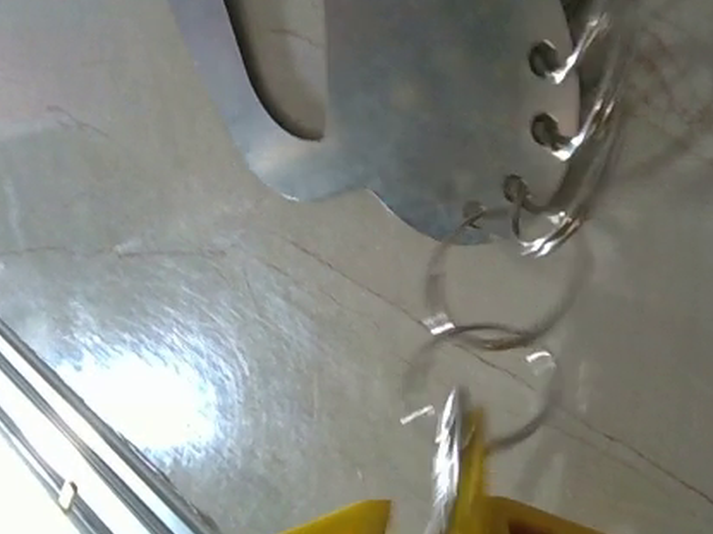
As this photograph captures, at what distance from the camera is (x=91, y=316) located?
0.20 meters

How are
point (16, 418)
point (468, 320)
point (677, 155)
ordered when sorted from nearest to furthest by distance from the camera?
point (677, 155)
point (468, 320)
point (16, 418)

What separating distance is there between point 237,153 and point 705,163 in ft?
0.30

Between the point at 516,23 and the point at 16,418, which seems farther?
the point at 16,418

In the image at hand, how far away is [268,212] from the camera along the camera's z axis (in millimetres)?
136

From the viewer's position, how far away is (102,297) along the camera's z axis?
0.647 ft

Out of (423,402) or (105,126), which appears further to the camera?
(105,126)

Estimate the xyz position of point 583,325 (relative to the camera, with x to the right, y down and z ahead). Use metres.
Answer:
(0.032, 0.008, 0.093)

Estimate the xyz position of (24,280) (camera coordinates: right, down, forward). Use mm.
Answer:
(-110, 5, 235)

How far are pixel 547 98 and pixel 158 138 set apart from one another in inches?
3.86

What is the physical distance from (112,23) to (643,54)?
4.89 inches

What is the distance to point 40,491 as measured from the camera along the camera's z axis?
11.06 inches

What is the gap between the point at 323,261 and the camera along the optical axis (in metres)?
0.13

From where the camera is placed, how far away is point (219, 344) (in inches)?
6.30

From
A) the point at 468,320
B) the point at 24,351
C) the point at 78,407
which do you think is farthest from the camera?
the point at 24,351

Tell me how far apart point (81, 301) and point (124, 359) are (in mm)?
25

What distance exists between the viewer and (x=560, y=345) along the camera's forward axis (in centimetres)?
9.6

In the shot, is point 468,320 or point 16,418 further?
point 16,418

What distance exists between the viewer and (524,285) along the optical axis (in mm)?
98

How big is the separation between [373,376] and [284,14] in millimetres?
67

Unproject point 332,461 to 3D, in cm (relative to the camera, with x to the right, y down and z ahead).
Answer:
(-0.5, 4.1, 14.1)

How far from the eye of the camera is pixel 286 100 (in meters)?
0.12

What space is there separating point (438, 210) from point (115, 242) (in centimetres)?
10.8
